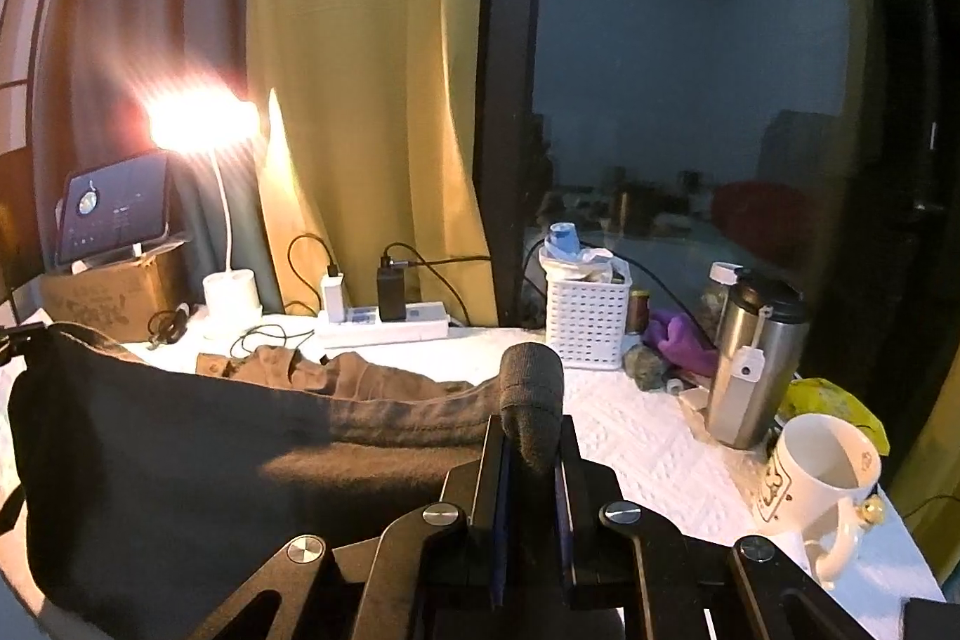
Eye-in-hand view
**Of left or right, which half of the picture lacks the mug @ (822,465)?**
left

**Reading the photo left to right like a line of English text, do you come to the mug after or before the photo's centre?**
after

